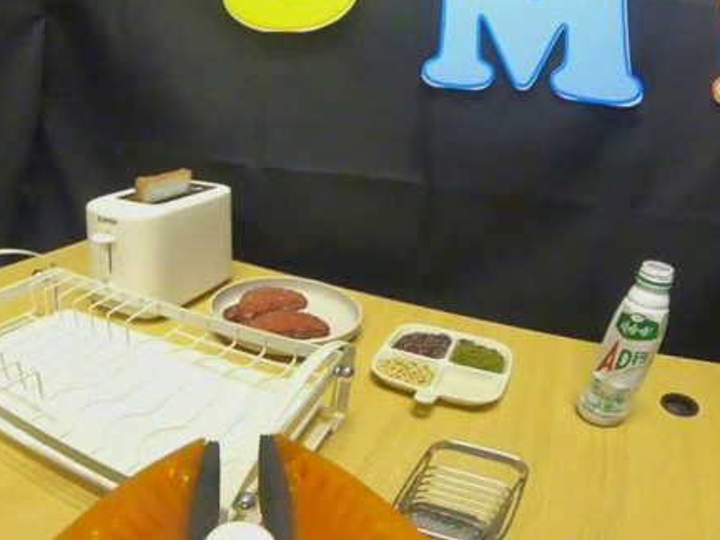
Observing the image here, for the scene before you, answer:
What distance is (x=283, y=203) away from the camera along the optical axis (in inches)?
36.80

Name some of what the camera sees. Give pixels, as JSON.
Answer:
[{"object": "white wire dish rack", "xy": [115, 374]}, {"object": "small wire basket", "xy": [464, 494]}]

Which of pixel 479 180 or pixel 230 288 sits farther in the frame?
pixel 479 180

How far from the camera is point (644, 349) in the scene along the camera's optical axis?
1.613 ft

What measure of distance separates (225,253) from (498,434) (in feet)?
1.62

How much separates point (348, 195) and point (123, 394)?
538mm

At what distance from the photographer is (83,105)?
3.212 feet

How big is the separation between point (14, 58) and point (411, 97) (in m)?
0.81

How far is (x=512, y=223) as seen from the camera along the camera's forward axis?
838 mm

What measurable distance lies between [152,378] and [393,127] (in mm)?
570

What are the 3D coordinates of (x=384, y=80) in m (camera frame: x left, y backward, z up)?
(-0.050, -0.822, 0.343)

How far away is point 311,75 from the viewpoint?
85.0 cm

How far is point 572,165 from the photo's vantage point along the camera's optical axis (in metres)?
0.79

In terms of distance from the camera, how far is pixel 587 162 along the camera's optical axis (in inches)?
30.56

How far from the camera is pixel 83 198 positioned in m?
1.04

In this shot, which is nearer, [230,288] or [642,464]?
[642,464]

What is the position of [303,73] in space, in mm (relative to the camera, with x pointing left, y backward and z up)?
(84, -852, 374)

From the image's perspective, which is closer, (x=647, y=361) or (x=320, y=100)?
(x=647, y=361)
